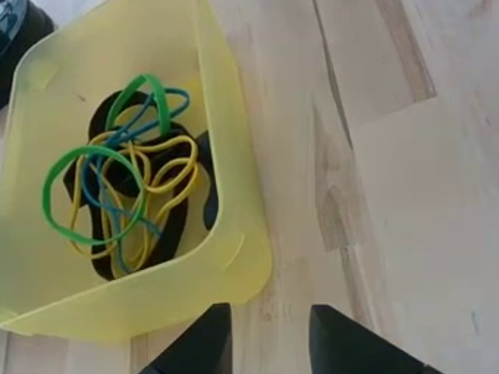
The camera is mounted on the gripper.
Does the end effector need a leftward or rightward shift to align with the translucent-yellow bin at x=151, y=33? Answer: The translucent-yellow bin at x=151, y=33 is positioned to the gripper's left.
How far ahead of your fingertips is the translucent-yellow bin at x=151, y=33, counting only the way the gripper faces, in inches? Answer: In the gripper's forward direction, the gap from the tips to the translucent-yellow bin at x=151, y=33 measures 8.7 inches.
